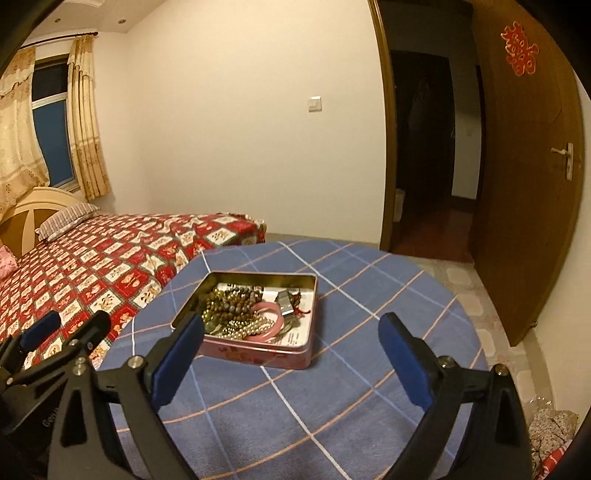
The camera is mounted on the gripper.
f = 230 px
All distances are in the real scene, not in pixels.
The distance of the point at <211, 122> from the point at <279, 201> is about 0.84m.
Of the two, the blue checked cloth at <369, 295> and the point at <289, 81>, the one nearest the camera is the blue checked cloth at <369, 295>.
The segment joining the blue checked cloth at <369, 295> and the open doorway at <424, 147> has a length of 2.84m.
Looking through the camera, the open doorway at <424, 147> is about 2.27m away.
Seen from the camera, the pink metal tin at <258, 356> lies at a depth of 0.26m.
